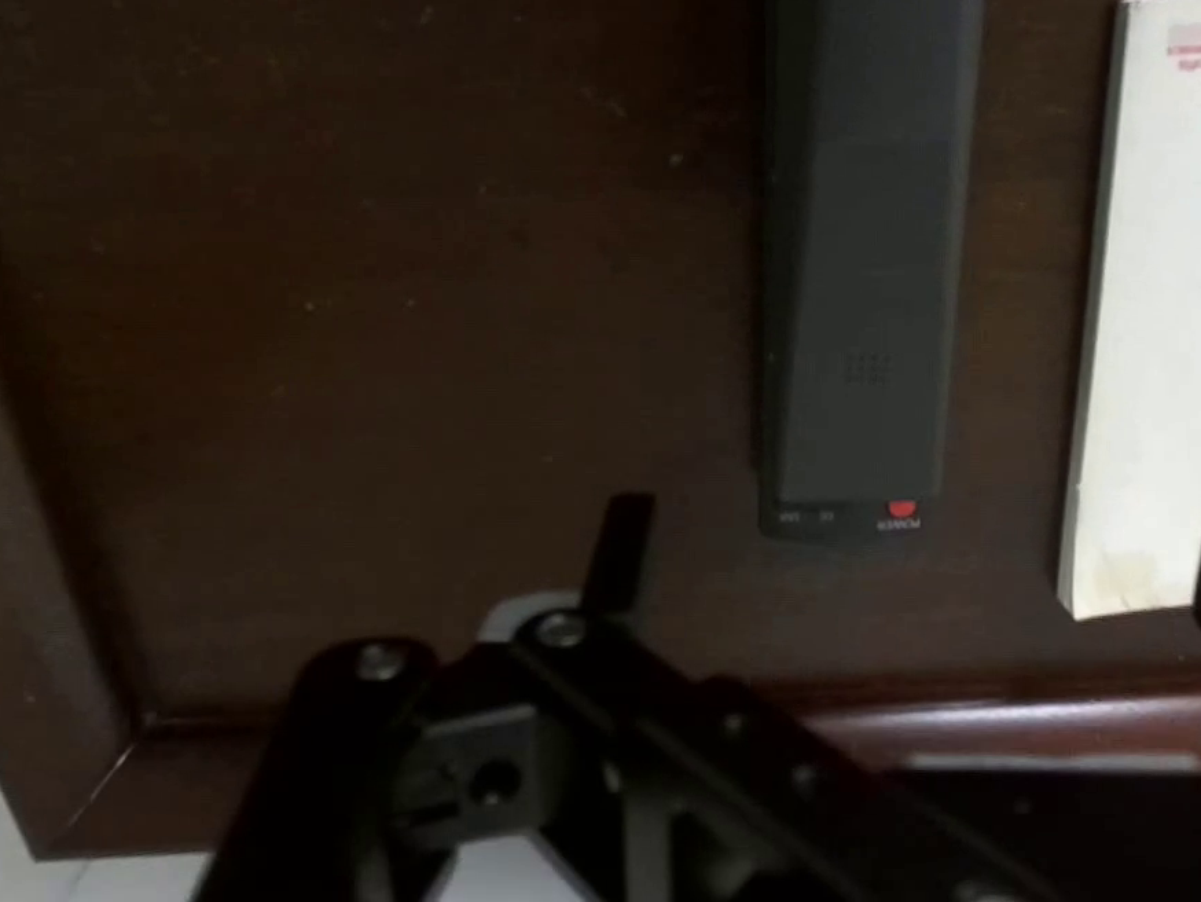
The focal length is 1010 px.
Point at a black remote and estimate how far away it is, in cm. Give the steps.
Position in the image: (873, 228)
Edge pixels: (761, 222), (962, 228)
Size in the image = √((962 - 761)² + (228 - 222)²) = 201 px
True size ≈ 5.1 cm
Distance = focal length · true size / size in the image = 1010 · 5.1 / 201 = 25.6 cm
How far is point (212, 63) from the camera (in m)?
0.254
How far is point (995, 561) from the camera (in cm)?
33.2
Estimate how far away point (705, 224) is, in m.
0.278
